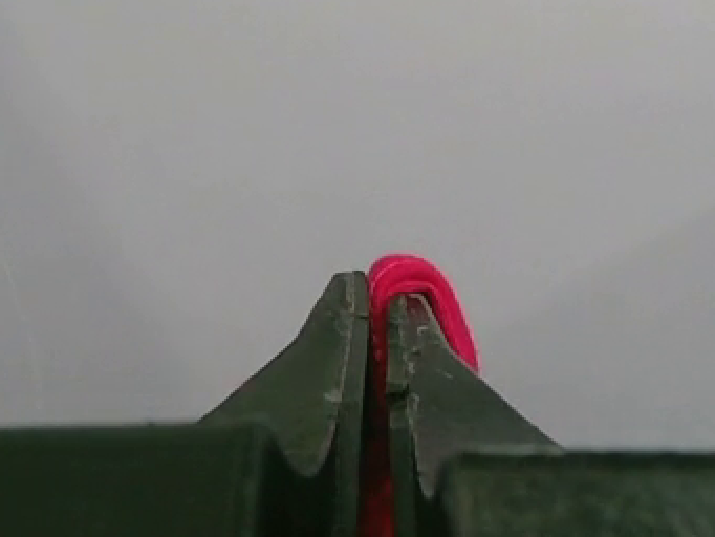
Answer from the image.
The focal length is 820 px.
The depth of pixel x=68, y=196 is 0.673 m.
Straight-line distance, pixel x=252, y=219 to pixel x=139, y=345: 0.148 m.
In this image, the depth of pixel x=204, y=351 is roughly 0.727 m.
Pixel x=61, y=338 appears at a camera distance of 0.711 m.
